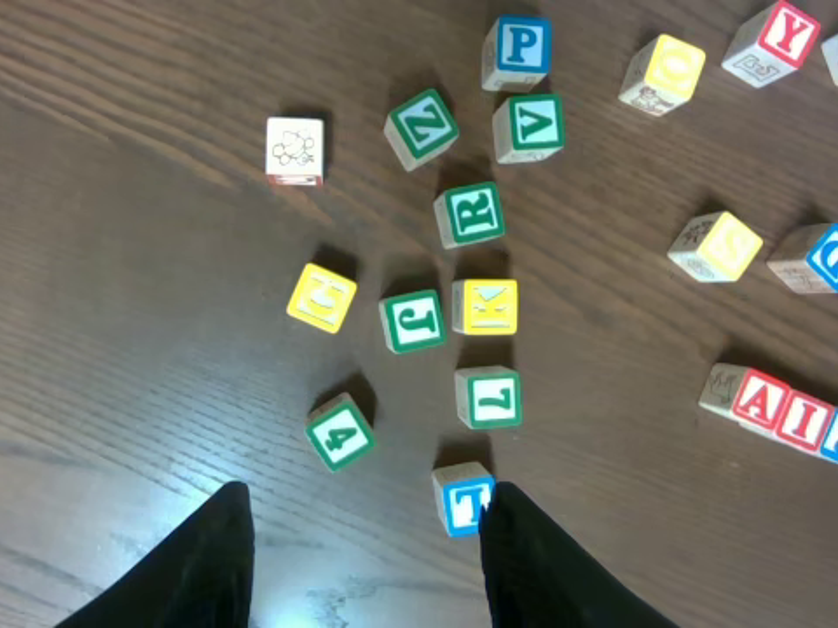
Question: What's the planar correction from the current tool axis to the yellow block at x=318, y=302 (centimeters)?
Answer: left 2.4 / down 5.7

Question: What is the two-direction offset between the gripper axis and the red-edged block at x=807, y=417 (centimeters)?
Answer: right 25.9 / down 12.6

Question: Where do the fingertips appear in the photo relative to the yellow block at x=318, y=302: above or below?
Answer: below

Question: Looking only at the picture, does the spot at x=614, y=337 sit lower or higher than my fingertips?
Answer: higher

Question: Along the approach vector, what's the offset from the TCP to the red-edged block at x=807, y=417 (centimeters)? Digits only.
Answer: 19.7

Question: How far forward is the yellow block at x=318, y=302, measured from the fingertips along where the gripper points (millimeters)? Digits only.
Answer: 208

